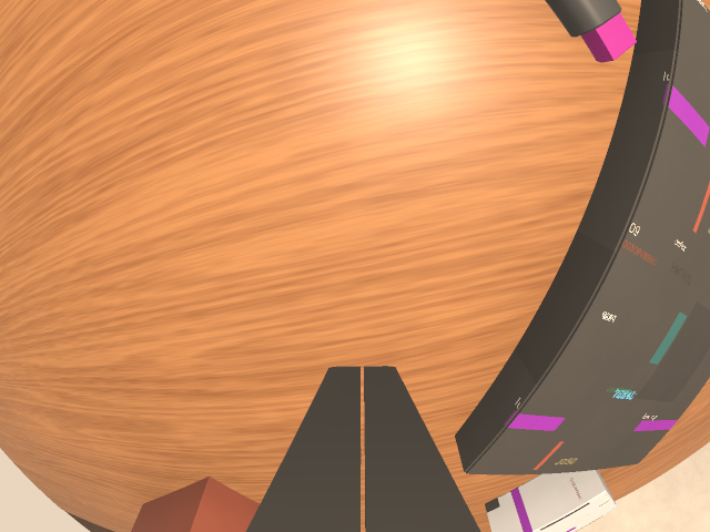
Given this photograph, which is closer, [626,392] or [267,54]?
[267,54]

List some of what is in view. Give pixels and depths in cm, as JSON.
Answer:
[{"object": "book", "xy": [620, 283], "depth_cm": 8.0}, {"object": "box", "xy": [551, 503], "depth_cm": 13.4}, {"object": "plug", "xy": [596, 26], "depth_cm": 5.8}]

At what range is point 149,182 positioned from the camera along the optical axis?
0.303 feet

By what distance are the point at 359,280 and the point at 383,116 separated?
0.165ft

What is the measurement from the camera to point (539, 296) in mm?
106

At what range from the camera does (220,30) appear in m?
0.074

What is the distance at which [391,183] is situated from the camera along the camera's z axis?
3.65 inches

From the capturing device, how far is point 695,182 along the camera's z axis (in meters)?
0.066

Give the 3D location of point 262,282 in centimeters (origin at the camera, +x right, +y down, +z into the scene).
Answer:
(-3.0, 0.5, 10.6)

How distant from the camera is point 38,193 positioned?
9.2 cm

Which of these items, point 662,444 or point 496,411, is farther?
point 662,444

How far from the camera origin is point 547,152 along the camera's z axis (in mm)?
87

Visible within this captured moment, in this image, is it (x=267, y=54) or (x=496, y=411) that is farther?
(x=496, y=411)

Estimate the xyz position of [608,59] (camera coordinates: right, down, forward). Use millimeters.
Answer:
(75, -61, 64)

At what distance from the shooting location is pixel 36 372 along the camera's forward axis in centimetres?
13.5

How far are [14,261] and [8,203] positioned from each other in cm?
3.0

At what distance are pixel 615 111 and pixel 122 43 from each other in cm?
16.6

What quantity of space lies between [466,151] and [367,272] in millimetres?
47
